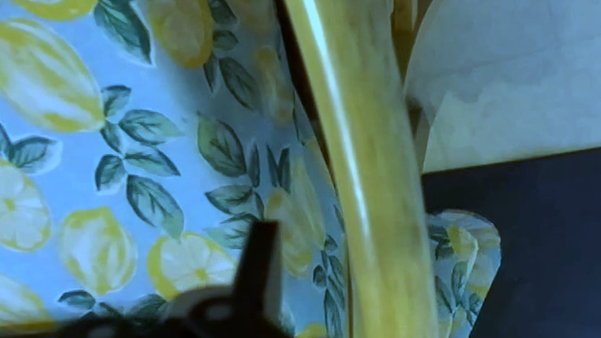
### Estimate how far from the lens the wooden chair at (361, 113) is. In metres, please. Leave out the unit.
0.165

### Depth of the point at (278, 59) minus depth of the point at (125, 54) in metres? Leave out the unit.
0.161

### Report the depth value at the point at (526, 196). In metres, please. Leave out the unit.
1.252

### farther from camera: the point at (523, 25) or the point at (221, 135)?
point at (523, 25)

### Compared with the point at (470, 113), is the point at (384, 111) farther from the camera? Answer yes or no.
No.

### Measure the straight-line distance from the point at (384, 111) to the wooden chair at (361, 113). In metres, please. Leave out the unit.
0.006

